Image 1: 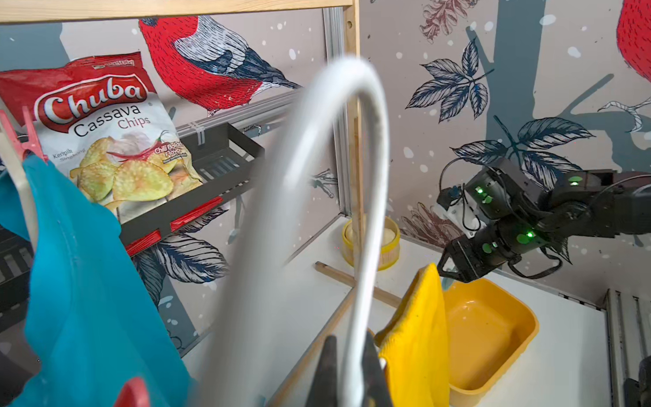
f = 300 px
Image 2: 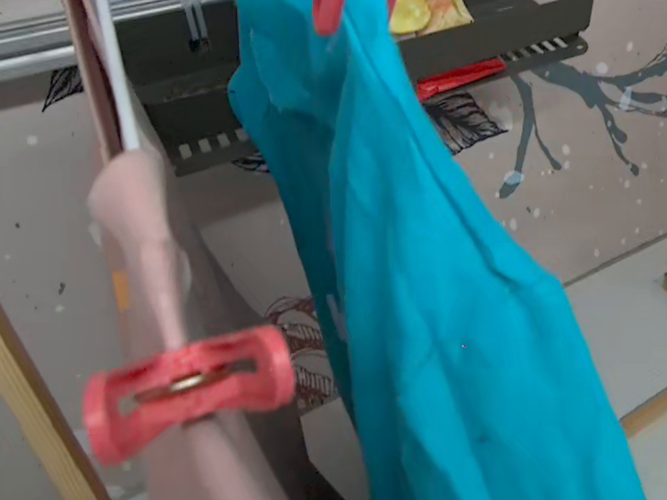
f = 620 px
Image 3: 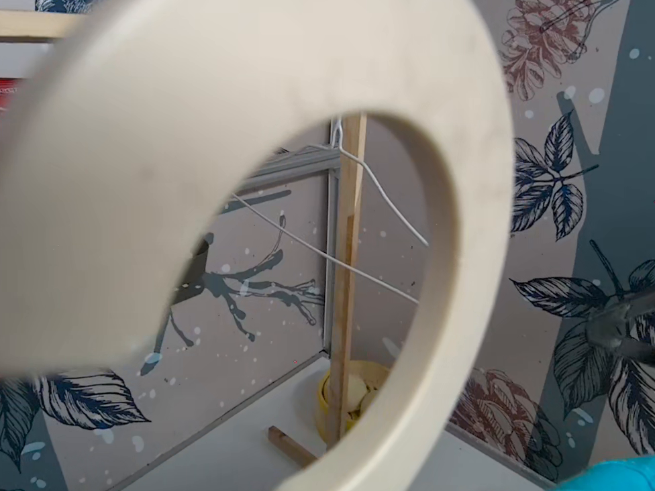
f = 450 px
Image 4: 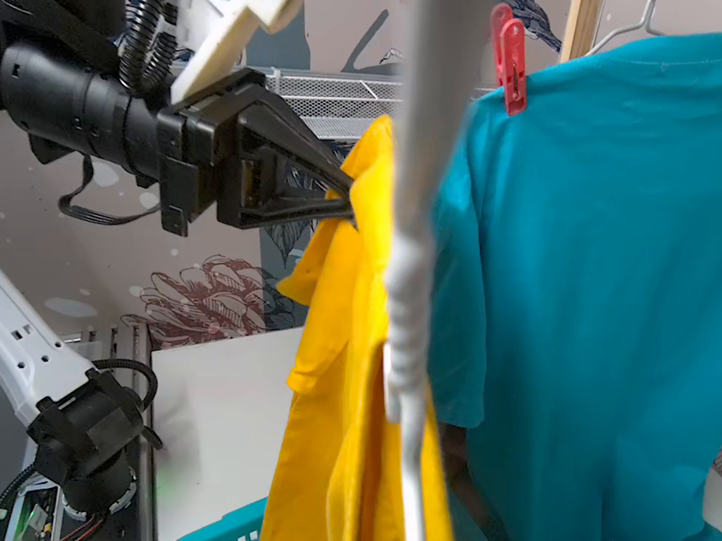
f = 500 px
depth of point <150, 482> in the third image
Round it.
67 cm
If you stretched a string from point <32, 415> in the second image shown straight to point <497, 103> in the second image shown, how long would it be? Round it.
57 cm
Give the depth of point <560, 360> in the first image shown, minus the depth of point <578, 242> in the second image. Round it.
-27 cm
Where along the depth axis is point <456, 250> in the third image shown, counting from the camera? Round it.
7 cm
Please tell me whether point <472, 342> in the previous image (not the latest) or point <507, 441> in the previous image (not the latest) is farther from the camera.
point <507, 441> in the previous image (not the latest)
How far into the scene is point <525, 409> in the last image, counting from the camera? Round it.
42 cm
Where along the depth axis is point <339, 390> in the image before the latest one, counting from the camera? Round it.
61 cm
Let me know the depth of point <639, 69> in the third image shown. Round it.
57 cm
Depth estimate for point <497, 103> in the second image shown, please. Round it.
73 cm
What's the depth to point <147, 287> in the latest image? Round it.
83 cm
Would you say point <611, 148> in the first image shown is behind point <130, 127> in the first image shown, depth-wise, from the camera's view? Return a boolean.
true
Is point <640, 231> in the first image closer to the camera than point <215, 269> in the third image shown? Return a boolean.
true
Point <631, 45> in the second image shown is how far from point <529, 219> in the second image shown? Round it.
26 cm
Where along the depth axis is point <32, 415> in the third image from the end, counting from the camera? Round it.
34 cm
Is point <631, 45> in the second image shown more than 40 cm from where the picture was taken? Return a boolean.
true
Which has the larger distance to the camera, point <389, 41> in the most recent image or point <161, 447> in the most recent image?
point <389, 41> in the most recent image
